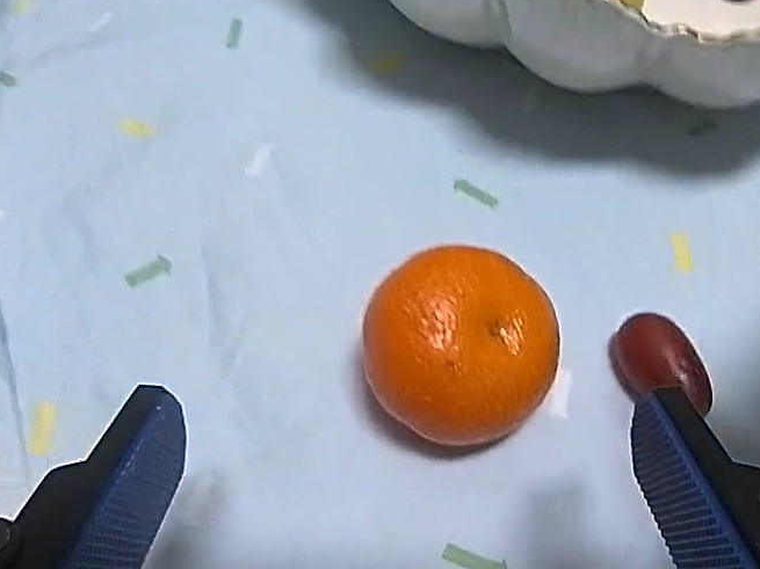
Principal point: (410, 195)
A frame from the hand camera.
Query: Please state where the mandarin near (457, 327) is relative to the camera as three numbers (x, y, z) in m, using axes x right, y down, z forward.
Result: (0.011, 0.025, 0.150)
